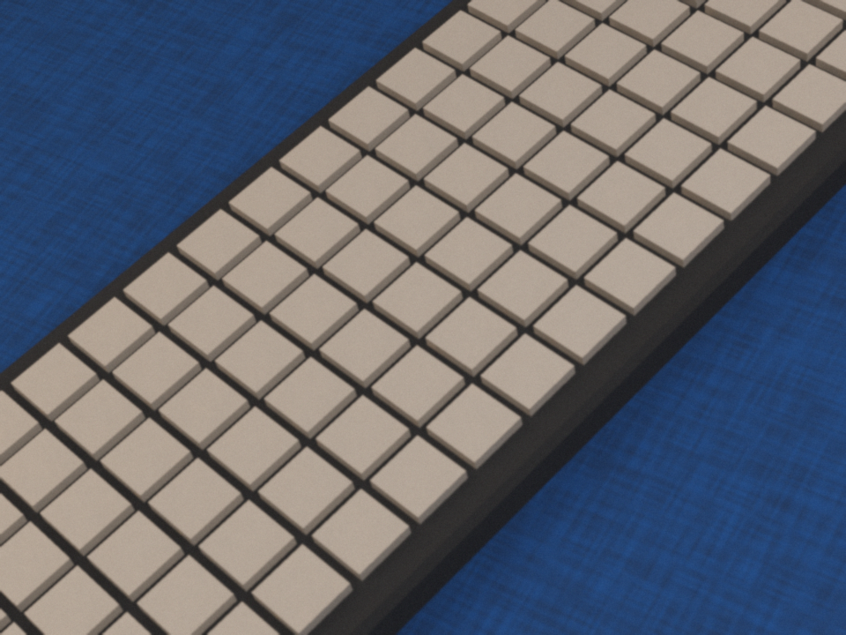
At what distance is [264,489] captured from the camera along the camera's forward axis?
394 millimetres

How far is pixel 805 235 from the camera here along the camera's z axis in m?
0.435

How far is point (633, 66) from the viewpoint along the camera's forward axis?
0.464m

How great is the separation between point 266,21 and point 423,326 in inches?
5.97

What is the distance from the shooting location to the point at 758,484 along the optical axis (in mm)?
392

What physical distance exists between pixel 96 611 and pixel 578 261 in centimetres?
14.5

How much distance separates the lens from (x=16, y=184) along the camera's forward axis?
0.497 meters

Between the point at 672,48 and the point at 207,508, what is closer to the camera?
the point at 207,508

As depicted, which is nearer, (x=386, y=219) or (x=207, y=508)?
(x=207, y=508)

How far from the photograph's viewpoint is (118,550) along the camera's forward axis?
0.390m

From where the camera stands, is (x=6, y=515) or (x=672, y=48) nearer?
(x=6, y=515)

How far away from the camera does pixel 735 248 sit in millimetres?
419

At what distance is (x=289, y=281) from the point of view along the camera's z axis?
433mm

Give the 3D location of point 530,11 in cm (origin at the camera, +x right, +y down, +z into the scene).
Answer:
(3.1, -8.8, 48.3)

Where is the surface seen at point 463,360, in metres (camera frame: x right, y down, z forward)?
(0.010, 0.010, 0.407)

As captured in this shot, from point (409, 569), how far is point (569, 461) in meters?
0.052

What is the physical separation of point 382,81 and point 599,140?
6.8cm

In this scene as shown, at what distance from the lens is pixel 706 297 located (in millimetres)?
413

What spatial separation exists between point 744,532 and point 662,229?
8.2cm

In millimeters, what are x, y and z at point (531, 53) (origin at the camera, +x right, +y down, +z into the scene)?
(31, -74, 470)

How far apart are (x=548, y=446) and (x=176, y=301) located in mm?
108
